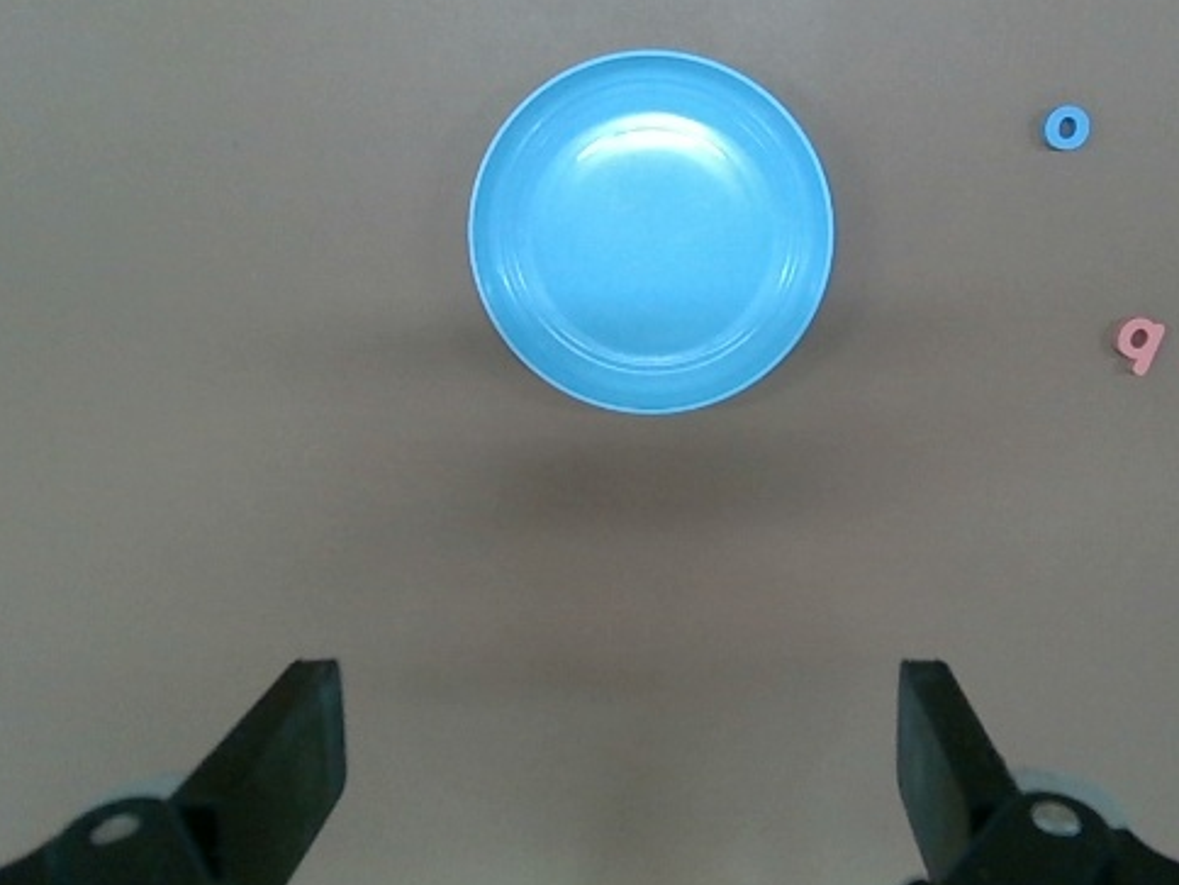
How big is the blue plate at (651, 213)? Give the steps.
Real size: about 19.6 cm
Edge pixels: (651, 52), (651, 413)
Apparent size = 413 - 52 = 361 px
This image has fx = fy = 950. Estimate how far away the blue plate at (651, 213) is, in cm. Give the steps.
Distance = focal length * real size / apparent size = 950 * 19.6 / 361 = 51.6 cm
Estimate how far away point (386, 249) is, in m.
0.533
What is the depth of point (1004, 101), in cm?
52.6
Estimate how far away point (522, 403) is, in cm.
55.1
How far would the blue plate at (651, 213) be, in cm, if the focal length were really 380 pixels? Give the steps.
Distance = focal length * real size / apparent size = 380 * 19.6 / 361 = 20.6 cm
